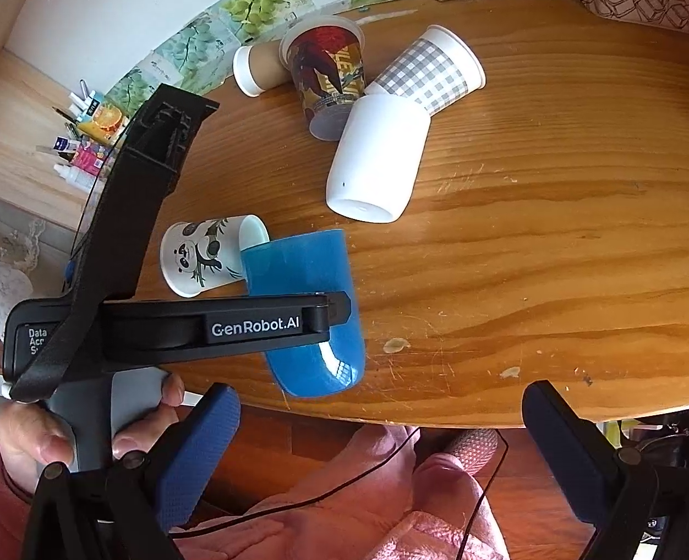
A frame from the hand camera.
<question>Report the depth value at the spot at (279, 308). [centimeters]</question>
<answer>Around 12.1 centimeters</answer>
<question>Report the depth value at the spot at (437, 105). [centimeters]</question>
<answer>Around 23.8 centimeters</answer>
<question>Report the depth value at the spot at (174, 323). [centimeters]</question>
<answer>Around 9.5 centimeters</answer>
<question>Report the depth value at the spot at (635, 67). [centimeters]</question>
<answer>Around 19.0 centimeters</answer>
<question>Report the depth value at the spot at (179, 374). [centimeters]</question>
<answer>Around 32.9 centimeters</answer>
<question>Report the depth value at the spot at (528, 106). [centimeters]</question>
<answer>Around 23.3 centimeters</answer>
